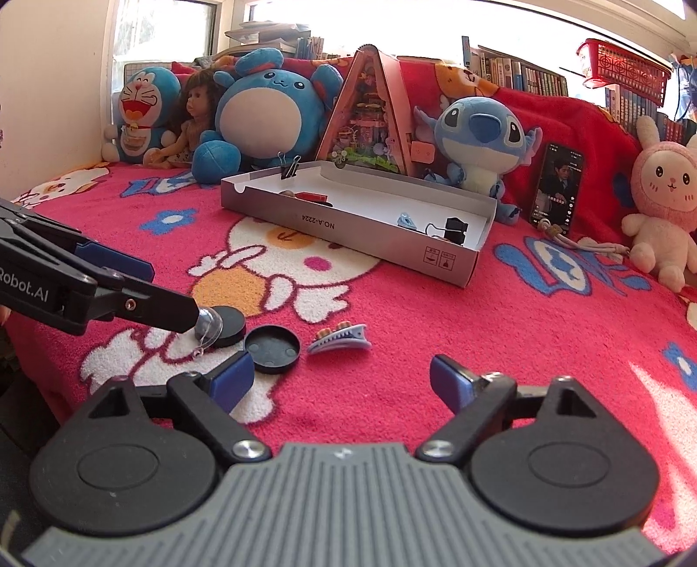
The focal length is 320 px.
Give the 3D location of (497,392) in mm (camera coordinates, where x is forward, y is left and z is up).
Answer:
(78, -42, -31)

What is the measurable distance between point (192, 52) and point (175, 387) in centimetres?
106.2

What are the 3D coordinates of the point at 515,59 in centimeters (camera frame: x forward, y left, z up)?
(46.4, -33.5, 42.6)

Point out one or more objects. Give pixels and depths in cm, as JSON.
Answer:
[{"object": "shallow white cardboard box", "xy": [348, 227], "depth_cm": 29.3}, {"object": "black round lid", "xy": [272, 349], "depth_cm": 17.6}, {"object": "small blue hair clip", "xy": [340, 338], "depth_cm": 18.4}]

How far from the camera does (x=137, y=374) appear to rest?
147 millimetres

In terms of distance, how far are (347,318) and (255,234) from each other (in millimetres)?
152

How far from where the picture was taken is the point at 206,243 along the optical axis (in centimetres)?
29.1

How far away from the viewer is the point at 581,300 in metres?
0.260

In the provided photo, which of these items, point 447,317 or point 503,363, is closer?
point 503,363

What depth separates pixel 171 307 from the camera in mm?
133

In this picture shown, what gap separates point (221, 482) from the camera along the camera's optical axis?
4.8cm

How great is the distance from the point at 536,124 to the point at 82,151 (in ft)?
3.138

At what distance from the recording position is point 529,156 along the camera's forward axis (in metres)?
0.447

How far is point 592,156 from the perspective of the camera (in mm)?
413

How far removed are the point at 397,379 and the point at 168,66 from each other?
0.946 metres

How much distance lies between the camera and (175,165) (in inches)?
22.71

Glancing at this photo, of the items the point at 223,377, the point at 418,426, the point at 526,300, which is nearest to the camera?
the point at 223,377

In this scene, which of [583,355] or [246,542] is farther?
[583,355]
